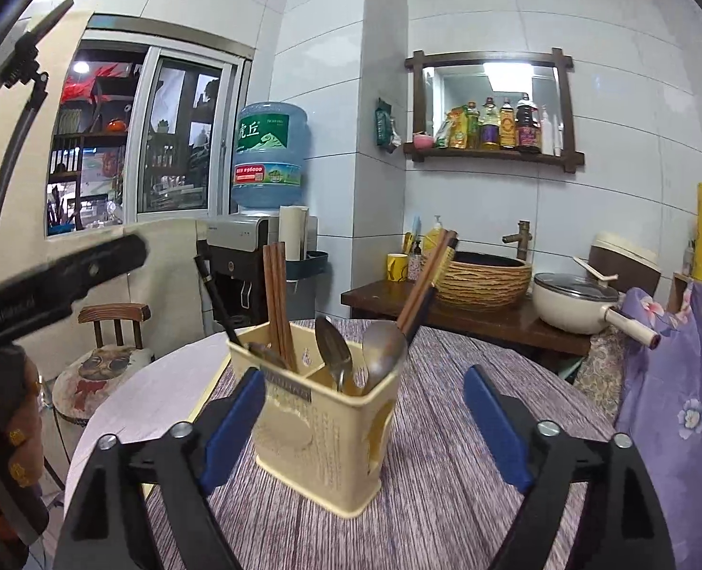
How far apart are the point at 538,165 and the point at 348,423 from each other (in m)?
1.19

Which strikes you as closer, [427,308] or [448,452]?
[427,308]

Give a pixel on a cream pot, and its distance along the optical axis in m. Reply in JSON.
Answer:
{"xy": [577, 304], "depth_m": 0.567}

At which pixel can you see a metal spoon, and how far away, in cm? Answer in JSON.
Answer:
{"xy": [334, 352], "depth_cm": 22.7}

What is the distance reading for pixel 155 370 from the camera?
42.0 cm

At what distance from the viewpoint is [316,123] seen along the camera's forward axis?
0.99 m

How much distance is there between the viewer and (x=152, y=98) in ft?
2.37

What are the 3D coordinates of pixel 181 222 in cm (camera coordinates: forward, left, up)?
(93.7, 62.6, 23.3)

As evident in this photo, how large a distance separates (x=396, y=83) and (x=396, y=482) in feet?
4.48

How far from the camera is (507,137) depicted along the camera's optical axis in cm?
89.5

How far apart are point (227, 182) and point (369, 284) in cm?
72.0

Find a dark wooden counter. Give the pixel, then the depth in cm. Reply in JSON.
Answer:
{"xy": [458, 316], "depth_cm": 77.5}

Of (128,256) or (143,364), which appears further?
(143,364)

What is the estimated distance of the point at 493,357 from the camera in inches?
20.73

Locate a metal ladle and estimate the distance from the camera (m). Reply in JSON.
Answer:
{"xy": [384, 352], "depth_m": 0.195}

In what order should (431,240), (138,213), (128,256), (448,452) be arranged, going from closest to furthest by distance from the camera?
1. (128,256)
2. (448,452)
3. (138,213)
4. (431,240)

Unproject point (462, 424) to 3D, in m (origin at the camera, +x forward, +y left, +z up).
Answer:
(0.343, -0.149, -0.189)

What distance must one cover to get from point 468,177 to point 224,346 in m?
1.09

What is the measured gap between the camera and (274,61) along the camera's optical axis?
1.06 m

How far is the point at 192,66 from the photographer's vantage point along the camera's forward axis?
811 millimetres

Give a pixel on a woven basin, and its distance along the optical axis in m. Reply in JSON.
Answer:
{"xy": [482, 280], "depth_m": 0.750}

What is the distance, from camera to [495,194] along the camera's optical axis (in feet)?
3.43

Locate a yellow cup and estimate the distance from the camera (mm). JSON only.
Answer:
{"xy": [397, 267], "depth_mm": 1162}
